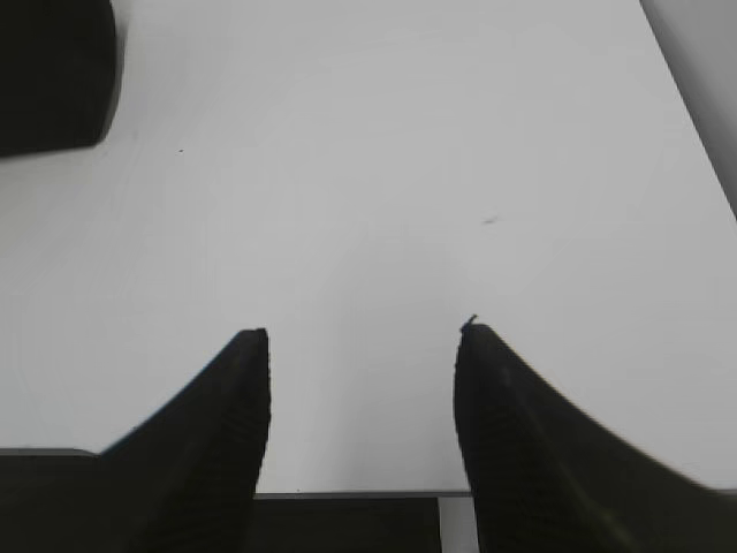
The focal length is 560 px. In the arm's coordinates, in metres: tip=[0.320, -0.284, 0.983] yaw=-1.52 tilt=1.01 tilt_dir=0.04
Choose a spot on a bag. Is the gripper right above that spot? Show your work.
Bag: at (53, 74)
Where the gripper would land: (357, 524)
Gap right in the picture ≈ -0.199 m
Gap up in the picture ≈ 0.267 m
Picture right, in the arm's axes = (cos(yaw), sin(yaw)) = (cos(-1.52), sin(-1.52)) = (0.051, -0.999)
Picture up, in the arm's axes = (-sin(yaw), cos(yaw)) = (0.999, 0.051)
Move = gap right × picture right + gap up × picture up = -0.199 × (0.051, -0.999) + 0.267 × (0.999, 0.051) = (0.257, 0.212) m
New position = tip + move = (0.320, -0.284) + (0.257, 0.212) = (0.577, -0.072) m
Length of the move = √(0.257² + 0.212²) = 0.333 m
Lined up (within 0.02 m)? 0.333 ≥ 0.02, so no
